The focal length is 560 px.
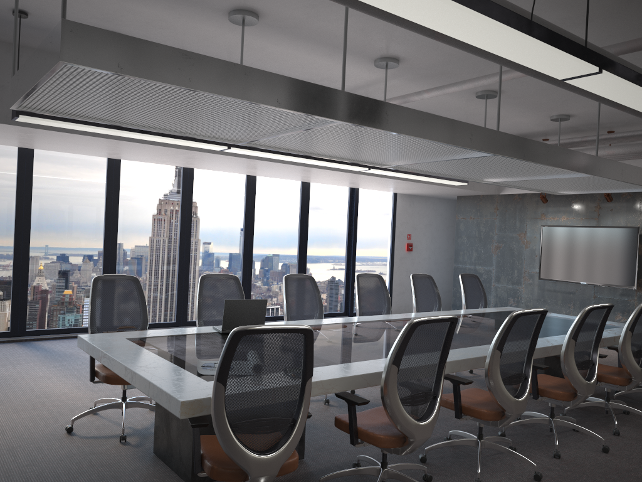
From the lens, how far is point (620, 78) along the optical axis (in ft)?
9.56

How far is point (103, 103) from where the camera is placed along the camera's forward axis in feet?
11.1

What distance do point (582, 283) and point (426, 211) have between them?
3.81m

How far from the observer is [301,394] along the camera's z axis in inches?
106

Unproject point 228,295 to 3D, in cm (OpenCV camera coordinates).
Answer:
(-89, 53, 533)

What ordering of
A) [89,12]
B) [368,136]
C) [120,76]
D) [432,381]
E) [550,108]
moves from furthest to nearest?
[550,108] > [89,12] > [368,136] > [432,381] > [120,76]

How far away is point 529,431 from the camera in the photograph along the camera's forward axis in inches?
186

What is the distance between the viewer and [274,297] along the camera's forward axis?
9.87 m

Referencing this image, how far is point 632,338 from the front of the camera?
16.2 feet

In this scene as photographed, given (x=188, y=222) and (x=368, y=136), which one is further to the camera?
(x=188, y=222)

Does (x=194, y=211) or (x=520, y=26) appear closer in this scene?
(x=520, y=26)

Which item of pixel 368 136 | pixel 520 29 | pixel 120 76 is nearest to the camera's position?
pixel 520 29

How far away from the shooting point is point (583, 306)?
30.2ft

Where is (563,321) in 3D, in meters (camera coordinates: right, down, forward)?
(2.73, 0.91, 6.26)

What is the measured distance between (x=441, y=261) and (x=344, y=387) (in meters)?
9.51

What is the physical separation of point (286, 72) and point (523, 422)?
4.19 meters

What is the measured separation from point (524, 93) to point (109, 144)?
4884 mm

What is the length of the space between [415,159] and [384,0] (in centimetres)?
310

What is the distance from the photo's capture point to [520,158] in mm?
4675

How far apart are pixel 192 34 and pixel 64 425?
3493mm

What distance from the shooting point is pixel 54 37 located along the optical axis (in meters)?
2.59

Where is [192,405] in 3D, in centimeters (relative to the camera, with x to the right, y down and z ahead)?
(-62, 79, 269)

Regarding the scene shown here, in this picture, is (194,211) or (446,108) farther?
(194,211)
